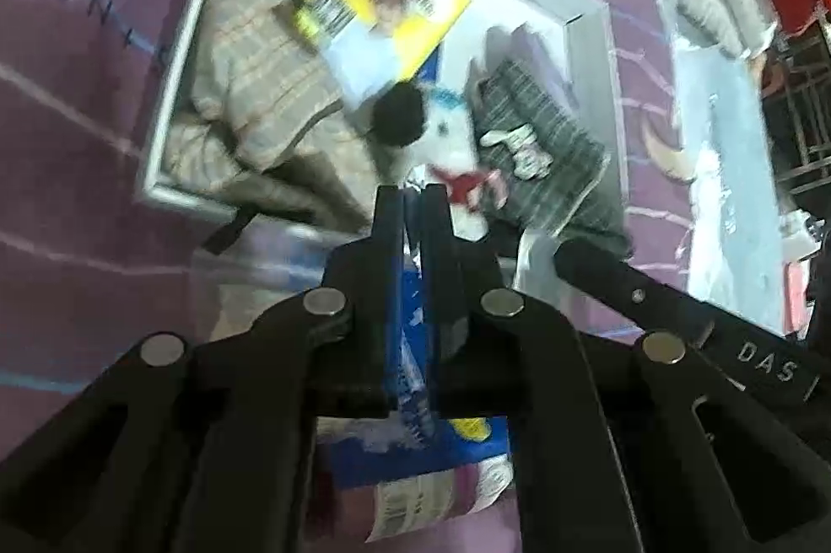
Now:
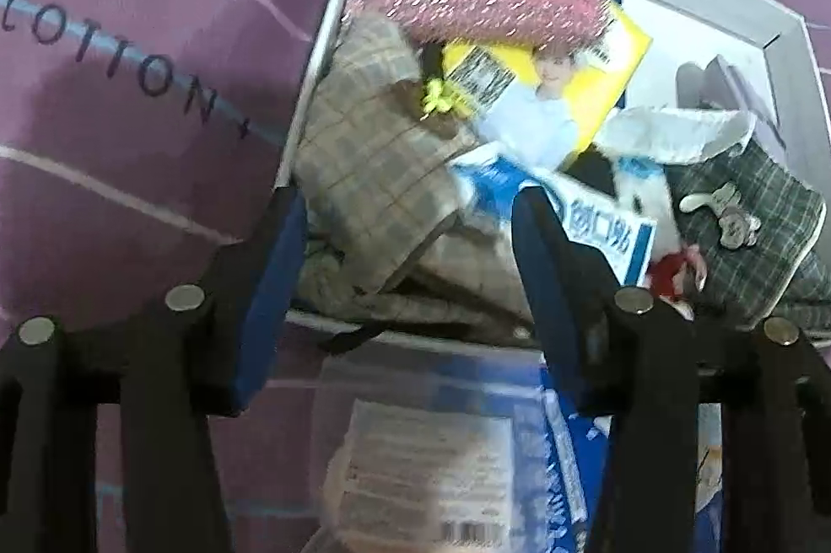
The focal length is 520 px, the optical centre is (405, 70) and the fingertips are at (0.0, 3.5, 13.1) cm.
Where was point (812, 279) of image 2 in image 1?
[596, 212]
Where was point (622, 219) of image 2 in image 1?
[427, 139]
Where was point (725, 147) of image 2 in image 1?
[524, 98]
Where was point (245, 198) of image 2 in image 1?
[126, 100]
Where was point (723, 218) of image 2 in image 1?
[518, 153]
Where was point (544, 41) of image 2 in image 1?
out of view
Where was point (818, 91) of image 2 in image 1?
[611, 67]
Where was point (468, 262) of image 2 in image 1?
[323, 156]
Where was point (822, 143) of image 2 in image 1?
[608, 110]
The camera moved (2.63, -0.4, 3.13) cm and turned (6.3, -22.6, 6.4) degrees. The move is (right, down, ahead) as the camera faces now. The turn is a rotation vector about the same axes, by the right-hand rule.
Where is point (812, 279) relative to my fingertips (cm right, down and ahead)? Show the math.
Match in image 1: (596, 212)
Lens distortion: too large to triangulate
Depth by eye ≈ 14.9 cm
Right of the camera ≈ 16.5 cm
Down from the camera ≈ 8.5 cm
Offset = (right, down, depth) - fingertips = (16.5, 8.5, 14.9) - (0.0, 3.5, 13.1) = (16.5, 5.0, 1.8) cm
Between the fingers? no
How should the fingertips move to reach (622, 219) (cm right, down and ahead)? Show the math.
Match in image 1: (427, 139)
Lens distortion: too large to triangulate
Depth by eye ≈ 15.5 cm
Right of the camera ≈ 7.1 cm
Down from the camera ≈ 4.9 cm
Offset = (right, down, depth) - fingertips = (7.1, 4.9, 15.5) - (0.0, 3.5, 13.1) = (7.1, 1.4, 2.4) cm
Between the fingers? no
